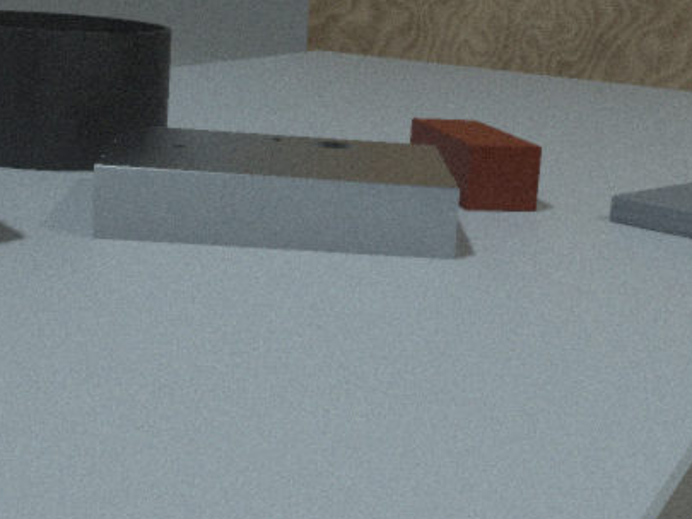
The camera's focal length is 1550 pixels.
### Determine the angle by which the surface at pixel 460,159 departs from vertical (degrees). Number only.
0

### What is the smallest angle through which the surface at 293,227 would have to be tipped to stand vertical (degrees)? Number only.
0

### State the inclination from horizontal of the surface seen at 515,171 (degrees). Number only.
90

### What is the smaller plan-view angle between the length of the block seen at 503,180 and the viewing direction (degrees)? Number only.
17

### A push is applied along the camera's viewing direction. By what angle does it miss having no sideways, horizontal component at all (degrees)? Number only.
78

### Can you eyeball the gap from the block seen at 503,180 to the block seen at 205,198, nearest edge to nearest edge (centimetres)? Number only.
1.2

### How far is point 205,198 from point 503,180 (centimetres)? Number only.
15.6

